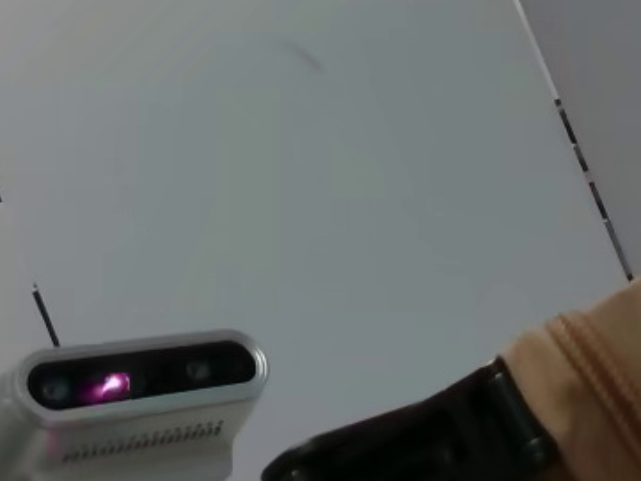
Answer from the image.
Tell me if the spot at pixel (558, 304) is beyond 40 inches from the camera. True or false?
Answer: false
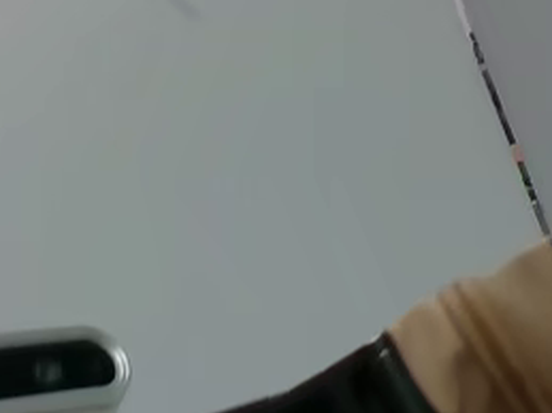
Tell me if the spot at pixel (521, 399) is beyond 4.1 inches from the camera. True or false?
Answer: true
